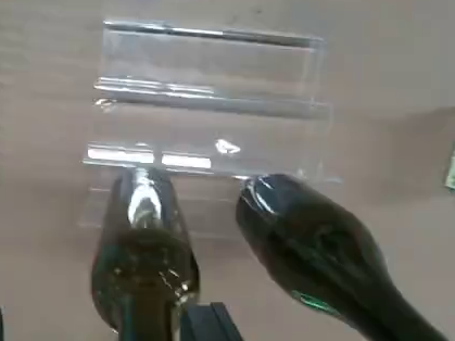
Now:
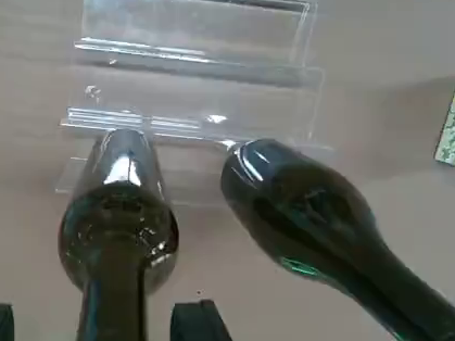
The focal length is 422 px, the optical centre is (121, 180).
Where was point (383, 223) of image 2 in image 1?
[396, 248]
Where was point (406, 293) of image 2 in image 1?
[411, 331]
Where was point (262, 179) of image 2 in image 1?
[274, 215]
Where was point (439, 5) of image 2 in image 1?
[441, 40]
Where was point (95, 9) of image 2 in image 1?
[112, 49]
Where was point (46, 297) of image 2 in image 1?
[66, 322]
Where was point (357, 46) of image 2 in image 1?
[364, 79]
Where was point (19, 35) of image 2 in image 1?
[41, 75]
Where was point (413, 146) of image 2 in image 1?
[422, 173]
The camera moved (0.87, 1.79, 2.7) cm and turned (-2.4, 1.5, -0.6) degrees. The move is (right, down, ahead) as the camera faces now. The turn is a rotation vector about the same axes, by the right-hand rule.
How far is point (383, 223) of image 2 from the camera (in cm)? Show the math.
In image 1: (396, 248)
Lens distortion: small
Without the rotation = (396, 248) rotated by (2.4, -1.5, 0.6) degrees = (378, 232)
Shift in y = 232 - 223 = 9 px, too small to triangulate
Depth by eye: about 61.6 cm
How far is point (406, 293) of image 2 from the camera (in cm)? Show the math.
In image 1: (411, 331)
Lens distortion: small
Without the rotation = (411, 331) rotated by (2.4, -1.5, 0.6) degrees = (390, 312)
Shift in y = 312 - 293 = 19 px
Pixels from centre = 312 - 180 = 132 px
Depth = (focal length * move down - pixels from centre * move ahead) / shift = (422 * 1.79 - 132 * 2.7) / 19 = (755.38 - 356.4) / 19 = 398.98 / 19 = 21.0 cm
